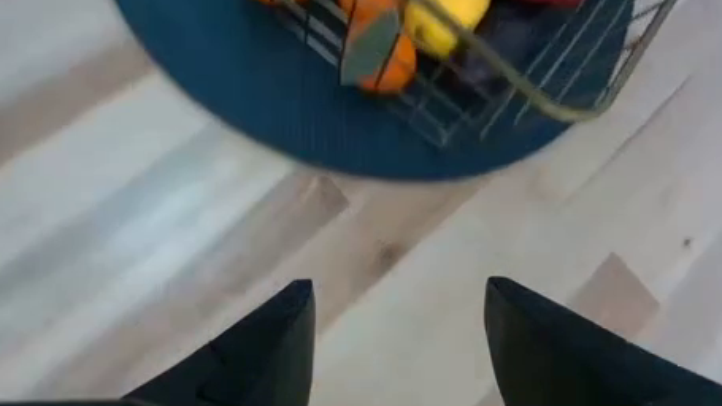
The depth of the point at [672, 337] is 328 millimeters.
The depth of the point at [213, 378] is 64 millimeters.
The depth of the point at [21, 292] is 249 millimeters.
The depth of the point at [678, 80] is 388 millimeters.
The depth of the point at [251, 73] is 307 millimeters.
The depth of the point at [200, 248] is 275 millimeters.
